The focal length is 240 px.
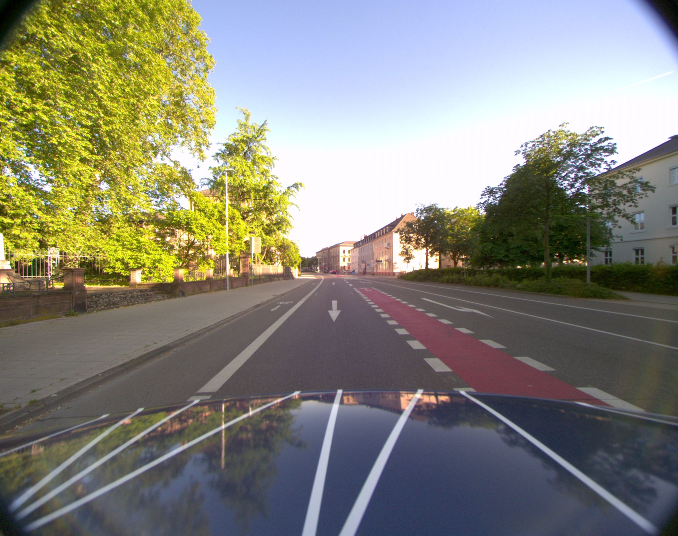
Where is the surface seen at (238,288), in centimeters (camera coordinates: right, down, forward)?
(-829, 147, 1942)

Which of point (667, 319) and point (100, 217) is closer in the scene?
point (667, 319)

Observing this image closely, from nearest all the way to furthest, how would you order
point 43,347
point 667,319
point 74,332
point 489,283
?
1. point 43,347
2. point 74,332
3. point 667,319
4. point 489,283

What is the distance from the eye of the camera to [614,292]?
585 inches

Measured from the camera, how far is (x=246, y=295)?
14548 millimetres

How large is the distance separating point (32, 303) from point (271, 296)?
8.94 m

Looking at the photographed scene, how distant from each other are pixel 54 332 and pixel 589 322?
14789 millimetres

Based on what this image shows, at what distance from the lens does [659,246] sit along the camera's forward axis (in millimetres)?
25319

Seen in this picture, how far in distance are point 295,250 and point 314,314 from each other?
113 feet

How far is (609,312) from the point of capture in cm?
900

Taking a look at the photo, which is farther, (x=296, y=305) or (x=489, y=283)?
(x=489, y=283)

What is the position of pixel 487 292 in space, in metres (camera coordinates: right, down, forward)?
(10.48, 1.54, 16.91)

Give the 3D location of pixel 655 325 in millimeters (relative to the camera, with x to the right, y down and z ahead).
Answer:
(8825, 1542, 6676)

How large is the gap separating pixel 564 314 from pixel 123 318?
583 inches

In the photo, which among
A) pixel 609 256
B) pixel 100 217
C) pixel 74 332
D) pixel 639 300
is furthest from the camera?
pixel 609 256

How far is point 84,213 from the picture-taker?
2666 centimetres

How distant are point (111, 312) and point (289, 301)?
6889 millimetres

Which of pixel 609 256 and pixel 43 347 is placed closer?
pixel 43 347

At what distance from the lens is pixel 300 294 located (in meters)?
17.0

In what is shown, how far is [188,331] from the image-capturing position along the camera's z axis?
20.9 feet

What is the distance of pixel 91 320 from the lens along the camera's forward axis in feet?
24.1

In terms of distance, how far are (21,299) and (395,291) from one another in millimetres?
16350

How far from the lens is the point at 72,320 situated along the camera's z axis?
23.9 ft
